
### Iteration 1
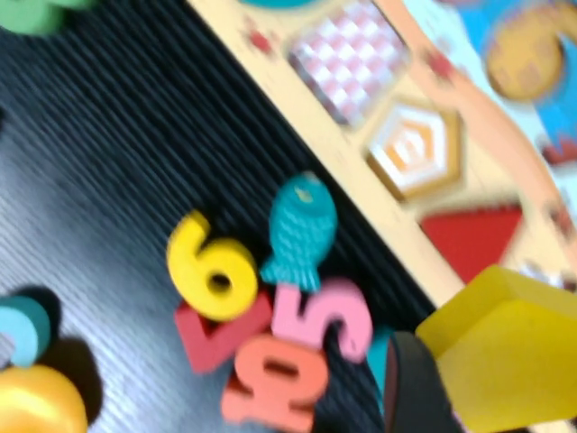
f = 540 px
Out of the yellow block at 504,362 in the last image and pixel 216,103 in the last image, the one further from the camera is pixel 216,103 in the last image.
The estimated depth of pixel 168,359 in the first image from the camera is 234 millimetres.

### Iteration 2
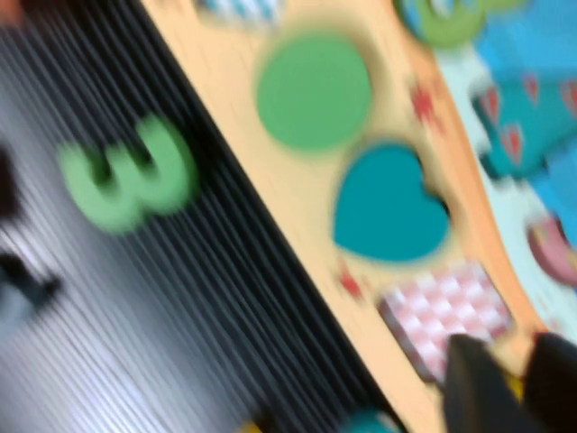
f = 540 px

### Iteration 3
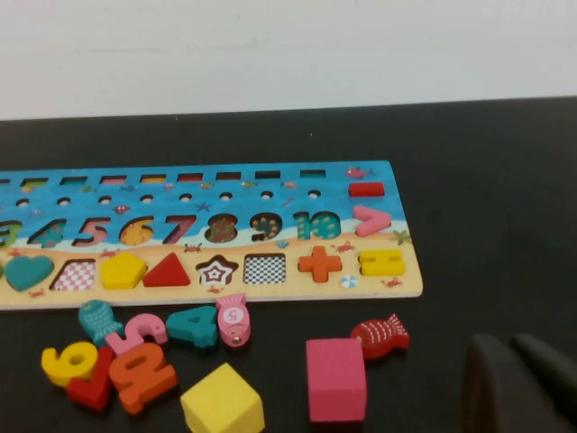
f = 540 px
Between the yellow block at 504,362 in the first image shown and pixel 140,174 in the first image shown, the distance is 152 millimetres.
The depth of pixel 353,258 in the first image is 218 millimetres.
